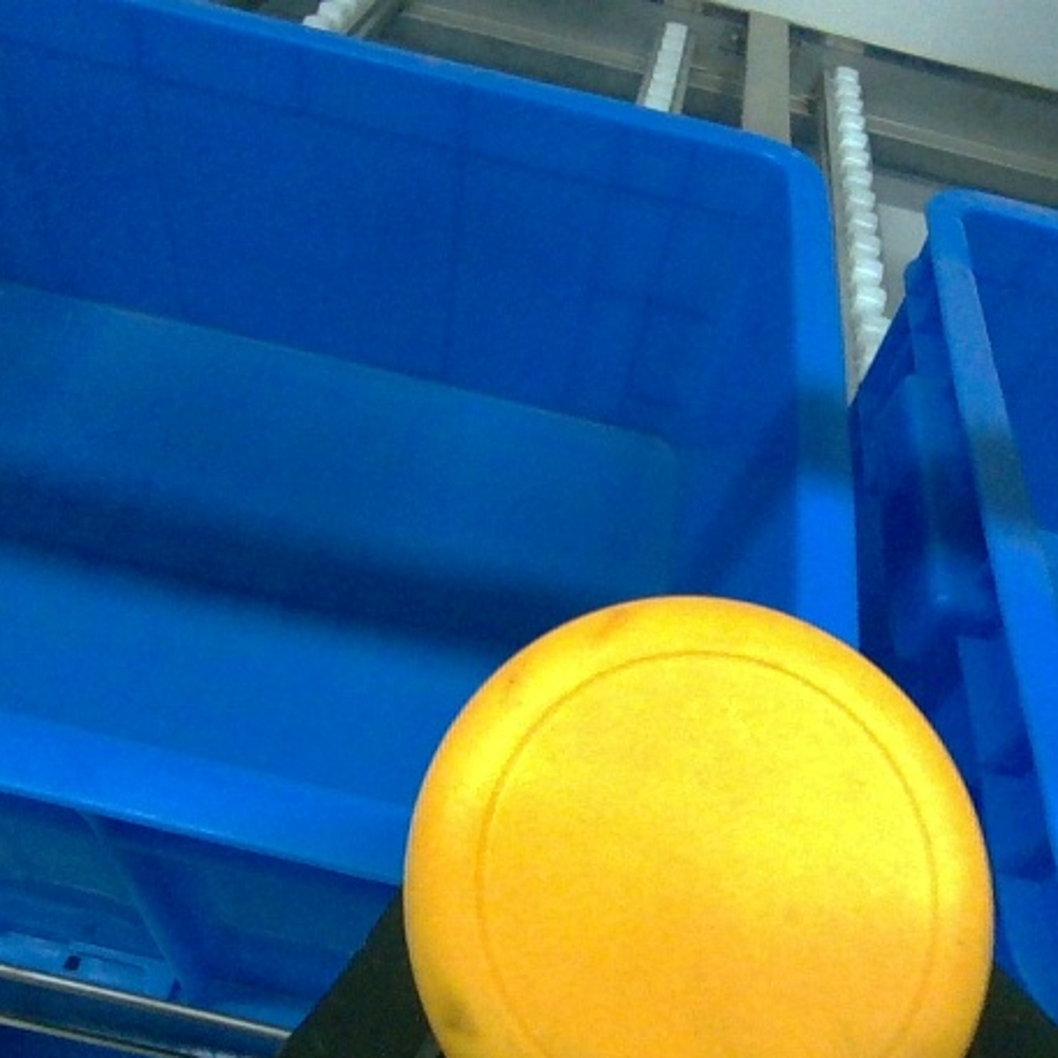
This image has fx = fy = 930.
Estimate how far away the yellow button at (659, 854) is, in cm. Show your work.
Actual size ~ 4.1 cm
Endpoints: (406, 854), (985, 854)
Apparent size = 985 - 406 = 579 px
Distance from the camera = focal length * actual size / apparent size = 930 * 4.1 / 579 = 6.6 cm
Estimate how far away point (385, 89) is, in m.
0.364
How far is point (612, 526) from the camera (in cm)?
43.5
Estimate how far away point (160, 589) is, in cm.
38.1
